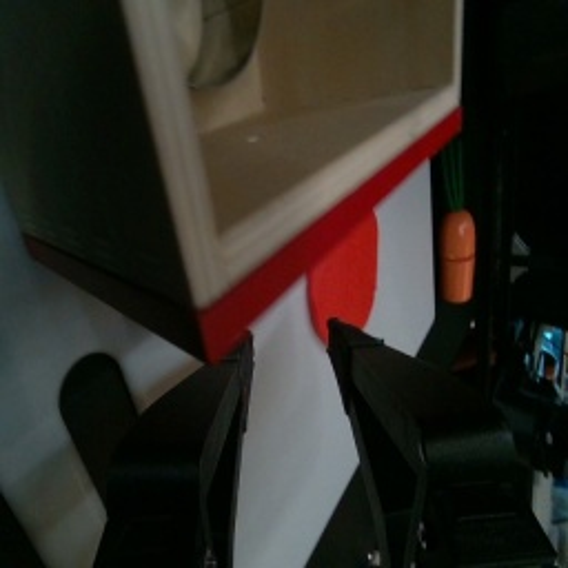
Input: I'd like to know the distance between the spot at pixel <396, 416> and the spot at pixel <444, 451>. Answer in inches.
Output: 0.6 in
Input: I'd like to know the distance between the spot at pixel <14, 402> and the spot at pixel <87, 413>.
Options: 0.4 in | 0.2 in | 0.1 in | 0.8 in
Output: 0.8 in
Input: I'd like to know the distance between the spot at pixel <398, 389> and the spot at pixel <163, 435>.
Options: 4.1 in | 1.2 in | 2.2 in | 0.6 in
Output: 2.2 in
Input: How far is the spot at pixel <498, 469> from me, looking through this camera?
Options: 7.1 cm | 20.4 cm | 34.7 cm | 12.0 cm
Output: 7.1 cm
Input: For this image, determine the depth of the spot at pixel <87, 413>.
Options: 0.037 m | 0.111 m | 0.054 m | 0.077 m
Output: 0.111 m
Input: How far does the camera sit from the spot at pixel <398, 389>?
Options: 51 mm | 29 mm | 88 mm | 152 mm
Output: 88 mm
